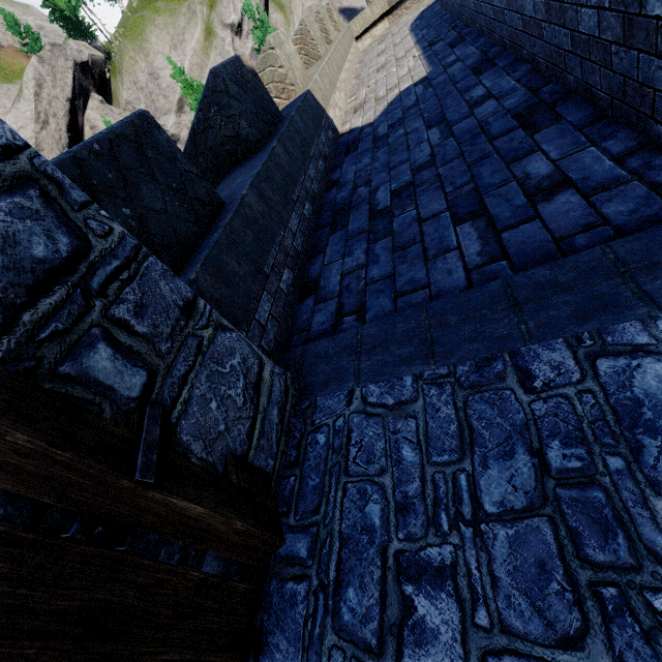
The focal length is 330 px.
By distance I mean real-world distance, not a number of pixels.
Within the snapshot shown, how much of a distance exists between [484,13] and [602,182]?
5.23 metres

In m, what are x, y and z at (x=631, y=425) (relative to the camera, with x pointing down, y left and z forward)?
(0.38, -1.21, 1.34)

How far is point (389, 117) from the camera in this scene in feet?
19.4

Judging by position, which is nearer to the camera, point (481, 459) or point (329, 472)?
point (481, 459)

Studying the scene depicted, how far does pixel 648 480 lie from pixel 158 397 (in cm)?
201

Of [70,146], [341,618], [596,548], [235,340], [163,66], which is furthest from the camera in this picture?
[163,66]

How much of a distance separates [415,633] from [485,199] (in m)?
2.97

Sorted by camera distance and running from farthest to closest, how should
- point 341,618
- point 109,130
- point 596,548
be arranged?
1. point 109,130
2. point 341,618
3. point 596,548

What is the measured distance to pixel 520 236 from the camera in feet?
7.79

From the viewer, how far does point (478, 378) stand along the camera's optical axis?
1.82 m

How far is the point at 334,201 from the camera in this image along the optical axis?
4.78 metres

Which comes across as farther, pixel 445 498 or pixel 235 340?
pixel 235 340

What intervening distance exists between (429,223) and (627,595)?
274 cm

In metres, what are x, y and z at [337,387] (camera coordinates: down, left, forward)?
(0.40, -0.05, 2.34)

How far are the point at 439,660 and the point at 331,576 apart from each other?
1.78 ft

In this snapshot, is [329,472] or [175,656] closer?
[175,656]

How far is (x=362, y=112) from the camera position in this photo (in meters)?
7.32

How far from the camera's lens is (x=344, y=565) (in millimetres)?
1582

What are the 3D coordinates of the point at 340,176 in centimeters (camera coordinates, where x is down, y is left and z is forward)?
(-247, -16, 529)

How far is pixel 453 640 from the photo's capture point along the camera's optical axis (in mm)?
1220

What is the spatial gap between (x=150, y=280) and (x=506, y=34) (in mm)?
5928

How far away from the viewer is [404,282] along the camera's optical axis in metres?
2.73

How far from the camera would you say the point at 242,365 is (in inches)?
81.7
